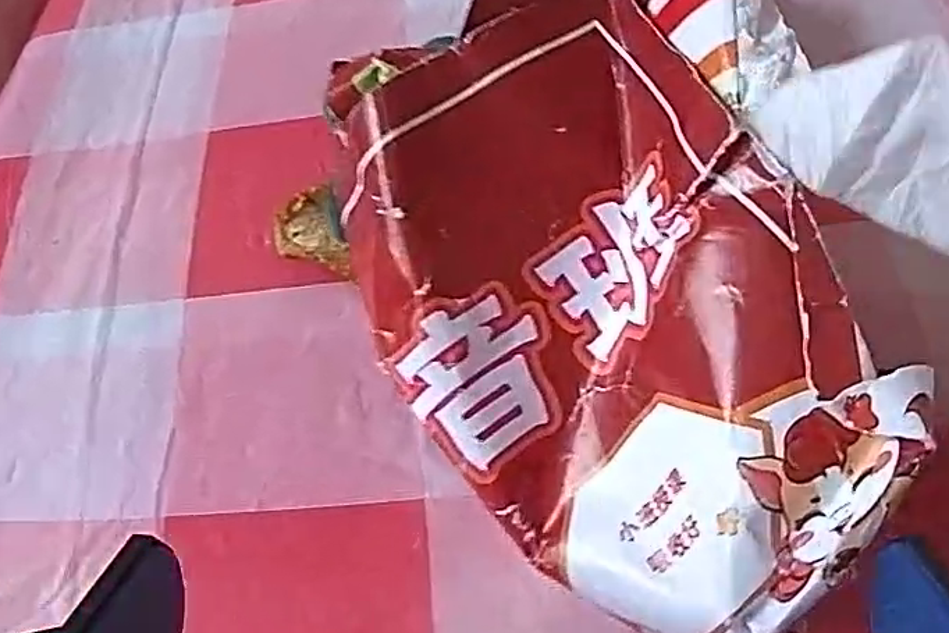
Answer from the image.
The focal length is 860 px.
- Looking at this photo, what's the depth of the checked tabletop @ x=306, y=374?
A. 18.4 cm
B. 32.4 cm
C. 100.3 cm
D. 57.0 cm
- A. 18.4 cm
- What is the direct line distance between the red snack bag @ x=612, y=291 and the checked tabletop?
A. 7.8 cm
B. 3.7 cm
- A. 7.8 cm
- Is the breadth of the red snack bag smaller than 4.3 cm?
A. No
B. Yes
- A. No
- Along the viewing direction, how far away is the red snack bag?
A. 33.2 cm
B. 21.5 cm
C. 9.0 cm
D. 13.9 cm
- D. 13.9 cm
